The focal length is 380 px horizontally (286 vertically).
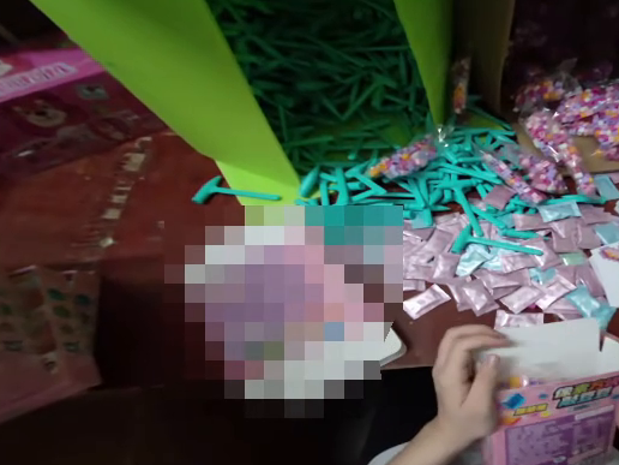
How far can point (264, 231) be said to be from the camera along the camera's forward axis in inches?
21.62

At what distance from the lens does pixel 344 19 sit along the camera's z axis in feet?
2.053

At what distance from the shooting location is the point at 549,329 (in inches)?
11.23

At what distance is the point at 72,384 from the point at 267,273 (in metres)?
0.211

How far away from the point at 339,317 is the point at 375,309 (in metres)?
0.046

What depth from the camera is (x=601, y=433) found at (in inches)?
10.74

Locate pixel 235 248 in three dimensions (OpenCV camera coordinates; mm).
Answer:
(-81, 29, 539)

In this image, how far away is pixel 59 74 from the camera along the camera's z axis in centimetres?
67.0

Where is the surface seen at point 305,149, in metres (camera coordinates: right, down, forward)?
(0.000, -0.157, 0.619)

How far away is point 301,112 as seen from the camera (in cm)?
66.4

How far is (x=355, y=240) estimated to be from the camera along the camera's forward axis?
1.633 ft

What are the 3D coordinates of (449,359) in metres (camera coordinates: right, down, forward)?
(0.102, 0.133, 0.280)

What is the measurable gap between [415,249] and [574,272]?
0.667 ft

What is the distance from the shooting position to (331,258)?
49.8cm

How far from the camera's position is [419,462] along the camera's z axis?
0.273 metres
